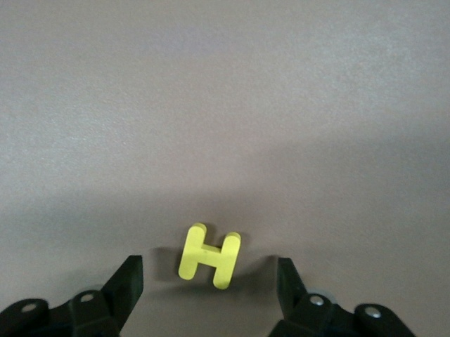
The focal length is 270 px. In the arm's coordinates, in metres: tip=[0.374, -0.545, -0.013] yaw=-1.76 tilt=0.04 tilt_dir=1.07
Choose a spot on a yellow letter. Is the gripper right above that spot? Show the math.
Yellow letter: pixel (197, 253)
Going straight down, the gripper lands at: (210, 274)
Gap right in the image ~ -0.005 m
Gap up in the image ~ 0.019 m
Image right, in the arm's axes = (cos(yaw), sin(yaw)) = (cos(-1.76), sin(-1.76)) = (-0.188, -0.982)
Image up, in the arm's axes = (-sin(yaw), cos(yaw)) = (0.982, -0.188)
Move = gap right * image right + gap up * image up = -0.005 * (-0.188, -0.982) + 0.019 * (0.982, -0.188) = (0.020, 0.001) m
Target = tip + move = (0.374, -0.545) + (0.020, 0.001) = (0.394, -0.544) m
Distance to move = sqrt(0.020**2 + 0.001**2) = 0.02002 m
Lined up (within 0.02 m)? 0.02002 >= 0.02, so no
